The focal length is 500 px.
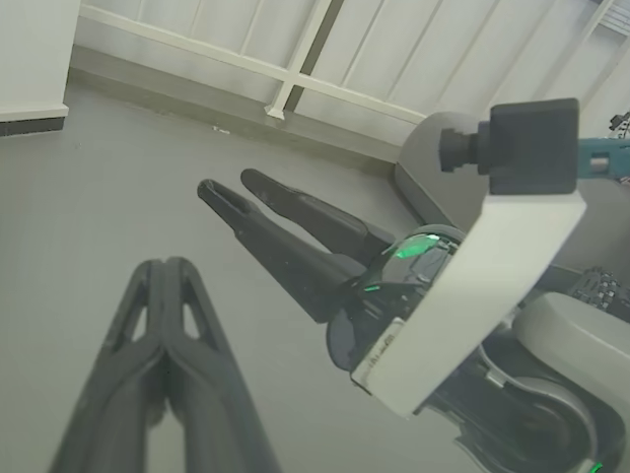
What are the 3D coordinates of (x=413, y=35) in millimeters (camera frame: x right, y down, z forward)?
(337, -721, 1919)

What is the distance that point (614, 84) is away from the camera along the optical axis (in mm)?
2107

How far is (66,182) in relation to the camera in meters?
1.108

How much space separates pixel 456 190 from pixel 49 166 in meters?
1.056

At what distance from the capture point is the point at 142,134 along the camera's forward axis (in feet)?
4.917

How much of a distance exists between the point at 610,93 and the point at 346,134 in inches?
37.71

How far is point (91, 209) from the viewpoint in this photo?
3.496 ft

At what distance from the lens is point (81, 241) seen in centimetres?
96.0

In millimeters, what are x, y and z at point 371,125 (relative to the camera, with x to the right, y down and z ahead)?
(213, -447, 2128)

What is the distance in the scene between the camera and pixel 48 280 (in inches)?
32.58

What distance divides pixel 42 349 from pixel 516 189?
2.430ft

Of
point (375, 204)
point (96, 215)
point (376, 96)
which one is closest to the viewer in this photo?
point (96, 215)

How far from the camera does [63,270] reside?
86.7 cm

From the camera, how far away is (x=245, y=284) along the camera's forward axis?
3.589 feet

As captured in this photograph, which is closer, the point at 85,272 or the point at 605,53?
the point at 85,272

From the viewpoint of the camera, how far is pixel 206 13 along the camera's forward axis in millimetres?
1797

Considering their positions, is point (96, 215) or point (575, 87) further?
point (575, 87)

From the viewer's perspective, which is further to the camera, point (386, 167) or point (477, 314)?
point (386, 167)

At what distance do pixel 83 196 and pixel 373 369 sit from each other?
107.2 cm

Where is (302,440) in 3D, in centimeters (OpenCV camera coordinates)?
(-2.2, 33.2, 82.5)

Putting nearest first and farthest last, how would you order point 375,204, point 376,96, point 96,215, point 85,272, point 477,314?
point 477,314 < point 85,272 < point 96,215 < point 375,204 < point 376,96

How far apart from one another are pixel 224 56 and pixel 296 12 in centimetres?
29.9

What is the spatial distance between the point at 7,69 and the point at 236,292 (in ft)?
2.526
